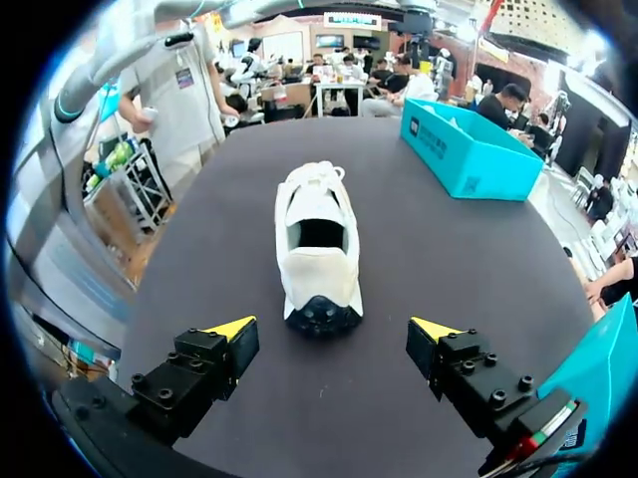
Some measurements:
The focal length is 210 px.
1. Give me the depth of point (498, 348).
Depth: 0.194 meters.
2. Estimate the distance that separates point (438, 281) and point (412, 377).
Roughly 0.141 meters.
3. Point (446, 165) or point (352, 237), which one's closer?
The closer one is point (352, 237).
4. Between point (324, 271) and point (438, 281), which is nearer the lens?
Point (324, 271) is closer to the camera.
